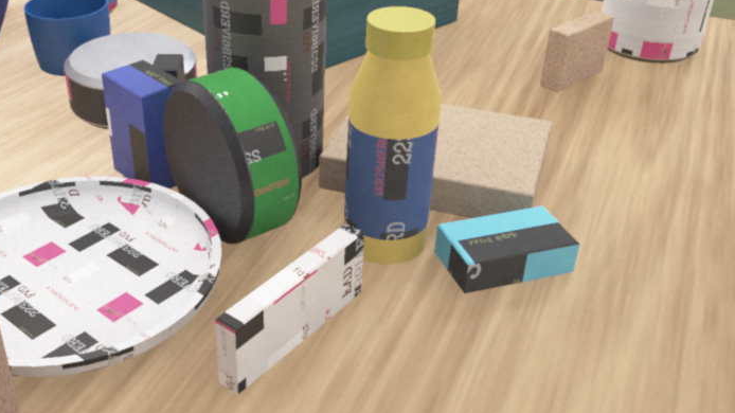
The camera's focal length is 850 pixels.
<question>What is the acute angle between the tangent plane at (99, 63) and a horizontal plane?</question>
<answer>Approx. 0°.</answer>
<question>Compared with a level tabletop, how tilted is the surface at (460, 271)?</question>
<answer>Approx. 90°.</answer>
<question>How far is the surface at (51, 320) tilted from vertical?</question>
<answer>Approx. 90°.</answer>
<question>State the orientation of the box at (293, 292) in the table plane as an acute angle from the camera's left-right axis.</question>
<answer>Approx. 54°.</answer>
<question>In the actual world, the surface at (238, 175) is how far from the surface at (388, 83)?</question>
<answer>Approx. 0.08 meters.</answer>
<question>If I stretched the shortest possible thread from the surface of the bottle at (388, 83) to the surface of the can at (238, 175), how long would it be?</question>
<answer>Approx. 0.02 meters.</answer>
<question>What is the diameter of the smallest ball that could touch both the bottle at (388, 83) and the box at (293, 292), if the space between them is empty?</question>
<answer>Approx. 0.02 meters.</answer>
